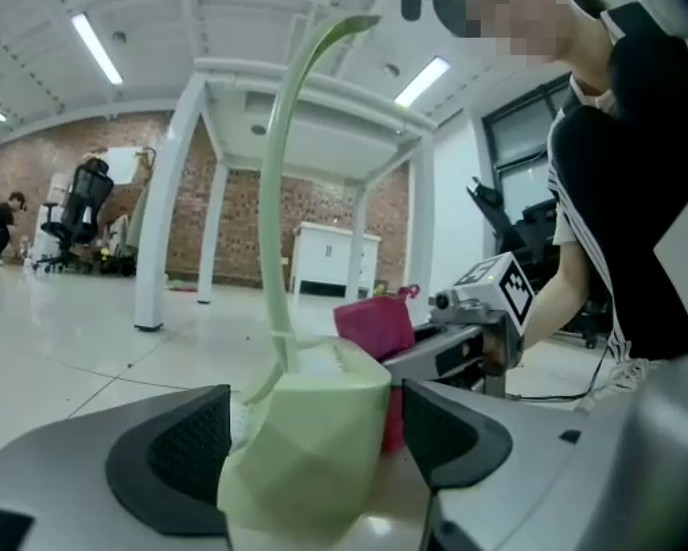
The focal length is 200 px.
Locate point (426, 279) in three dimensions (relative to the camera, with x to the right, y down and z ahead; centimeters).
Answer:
(25.5, 1.1, 61.9)

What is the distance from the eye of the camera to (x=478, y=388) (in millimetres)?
172

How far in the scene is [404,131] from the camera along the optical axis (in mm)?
604

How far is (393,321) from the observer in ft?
0.565

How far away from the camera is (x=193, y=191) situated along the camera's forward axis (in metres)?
2.072

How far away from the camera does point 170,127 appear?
0.328 m

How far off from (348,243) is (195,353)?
2215 millimetres

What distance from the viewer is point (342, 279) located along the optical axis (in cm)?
241.5

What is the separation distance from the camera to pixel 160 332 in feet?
1.134

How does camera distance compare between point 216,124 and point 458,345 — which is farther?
point 216,124

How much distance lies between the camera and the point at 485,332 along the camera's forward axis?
0.174 m

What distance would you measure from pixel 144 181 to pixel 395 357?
298.3 cm

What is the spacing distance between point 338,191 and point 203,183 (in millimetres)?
1848

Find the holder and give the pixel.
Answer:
[310, 453]

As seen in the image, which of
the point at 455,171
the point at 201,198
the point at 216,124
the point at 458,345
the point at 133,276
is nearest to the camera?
the point at 458,345

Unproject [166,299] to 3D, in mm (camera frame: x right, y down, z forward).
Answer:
(-769, 101, 687)

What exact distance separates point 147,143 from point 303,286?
2995 mm

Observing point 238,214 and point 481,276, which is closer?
point 481,276
